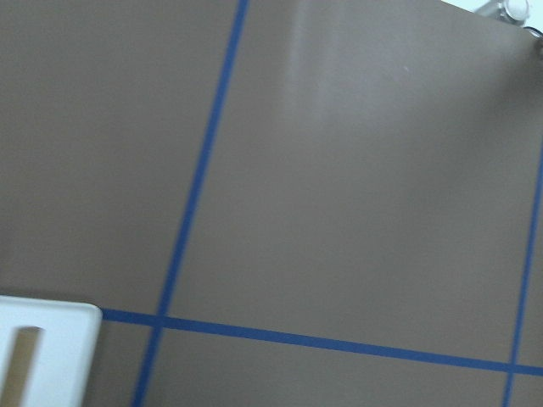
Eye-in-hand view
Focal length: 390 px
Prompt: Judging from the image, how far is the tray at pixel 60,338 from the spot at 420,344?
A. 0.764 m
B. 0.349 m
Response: B. 0.349 m

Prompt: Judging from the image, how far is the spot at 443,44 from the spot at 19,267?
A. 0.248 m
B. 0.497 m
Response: B. 0.497 m

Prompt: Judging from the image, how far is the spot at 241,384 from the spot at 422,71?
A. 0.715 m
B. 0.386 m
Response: B. 0.386 m

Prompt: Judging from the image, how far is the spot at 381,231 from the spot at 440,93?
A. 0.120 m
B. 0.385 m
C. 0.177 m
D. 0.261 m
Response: C. 0.177 m

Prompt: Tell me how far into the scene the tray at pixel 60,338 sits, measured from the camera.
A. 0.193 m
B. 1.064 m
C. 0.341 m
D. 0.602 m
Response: C. 0.341 m

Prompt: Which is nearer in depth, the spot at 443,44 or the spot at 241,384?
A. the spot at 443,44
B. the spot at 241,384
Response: B. the spot at 241,384

